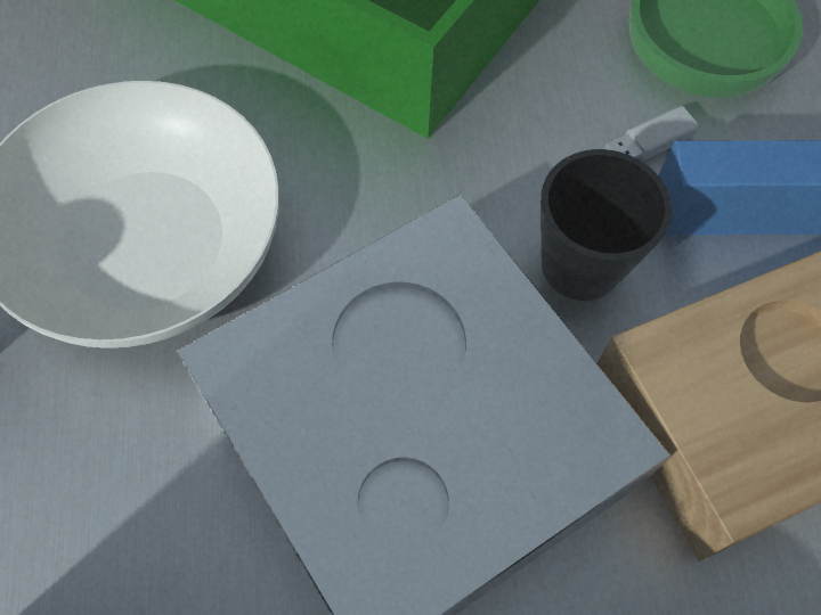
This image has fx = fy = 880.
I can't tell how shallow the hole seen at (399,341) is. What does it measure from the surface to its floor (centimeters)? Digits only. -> 0.4
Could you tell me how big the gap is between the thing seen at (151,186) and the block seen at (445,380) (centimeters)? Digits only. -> 1.2
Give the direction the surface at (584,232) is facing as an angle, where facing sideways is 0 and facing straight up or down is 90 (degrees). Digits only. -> 90
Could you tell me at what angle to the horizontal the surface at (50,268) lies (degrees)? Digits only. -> 26
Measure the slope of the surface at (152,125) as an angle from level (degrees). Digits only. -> 40
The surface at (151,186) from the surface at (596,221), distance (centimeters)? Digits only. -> 19.1
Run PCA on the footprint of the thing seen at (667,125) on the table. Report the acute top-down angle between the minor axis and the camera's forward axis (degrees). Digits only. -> 29
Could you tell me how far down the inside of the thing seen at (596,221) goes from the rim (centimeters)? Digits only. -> 4.0
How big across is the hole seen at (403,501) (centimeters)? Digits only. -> 3.0
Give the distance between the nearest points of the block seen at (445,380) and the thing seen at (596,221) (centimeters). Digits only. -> 1.6
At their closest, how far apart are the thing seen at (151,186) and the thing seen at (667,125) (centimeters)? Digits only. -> 14.6
